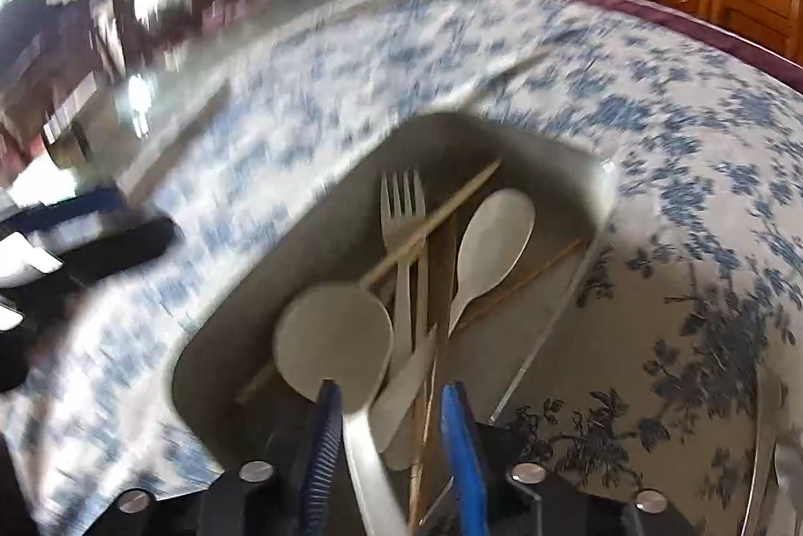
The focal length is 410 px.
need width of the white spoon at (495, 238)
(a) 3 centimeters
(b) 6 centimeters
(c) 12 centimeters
a
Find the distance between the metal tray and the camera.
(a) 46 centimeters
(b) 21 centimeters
b
